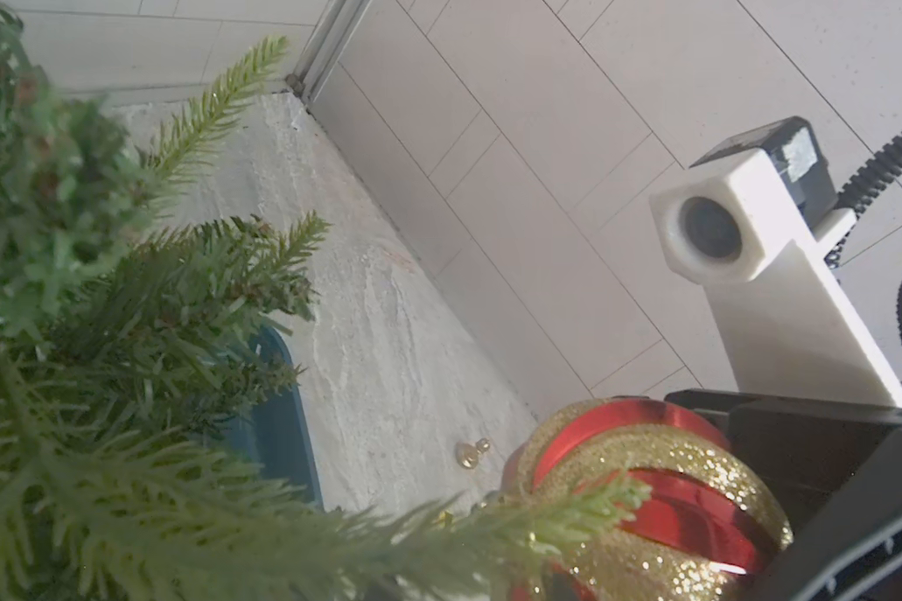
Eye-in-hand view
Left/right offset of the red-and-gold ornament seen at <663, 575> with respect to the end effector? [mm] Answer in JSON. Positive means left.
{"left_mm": -39}
